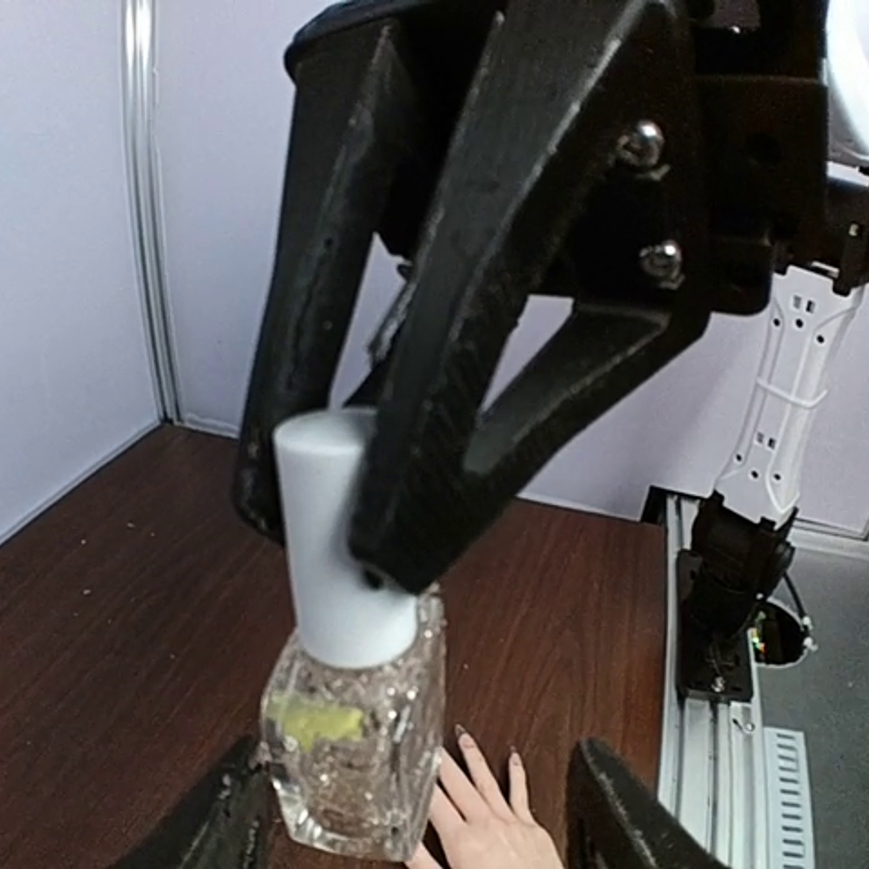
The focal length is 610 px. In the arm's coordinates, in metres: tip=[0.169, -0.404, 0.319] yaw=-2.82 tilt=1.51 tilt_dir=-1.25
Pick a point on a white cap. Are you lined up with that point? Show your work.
White cap: pixel (355, 625)
Where the gripper would land if lowered straight down: (420, 768)
Offset right in the image ≈ -0.009 m
Offset up in the image ≈ -0.003 m
Image right, in the arm's axes = (cos(yaw), sin(yaw)) = (cos(-2.82), sin(-2.82)) = (-0.949, -0.316)
Image up, in the arm's axes = (-sin(yaw), cos(yaw)) = (0.316, -0.949)
Move = offset right × image right + offset up × image up = -0.009 × (-0.949, -0.316) + (-0.003) × (0.316, -0.949) = (0.008, 0.006) m
New position = tip + move = (0.169, -0.404) + (0.008, 0.006) = (0.177, -0.398) m
Distance to move = √(0.008² + 0.006²) = 0.010 m
Lined up (within 0.02 m)? 0.010 < 0.02, so yes
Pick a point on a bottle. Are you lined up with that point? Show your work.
Bottle: pixel (355, 692)
Where the gripper would land if lowered straight down: (420, 768)
Offset right in the image ≈ -0.009 m
Offset up in the image ≈ -0.008 m, ignoring height (the point only appears above the landing spot because of the viewpoint)
Image right, in the arm's axes = (cos(yaw), sin(yaw)) = (cos(-2.82), sin(-2.82)) = (-0.949, -0.316)
Image up, in the arm's axes = (-sin(yaw), cos(yaw)) = (0.316, -0.949)
Move = offset right × image right + offset up × image up = -0.009 × (-0.949, -0.316) + (-0.008) × (0.316, -0.949) = (0.006, 0.010) m
New position = tip + move = (0.169, -0.404) + (0.006, 0.010) = (0.175, -0.394) m
Distance to move = √(0.006² + 0.010²) = 0.012 m
Lined up (within 0.02 m)? 0.012 < 0.02, so yes
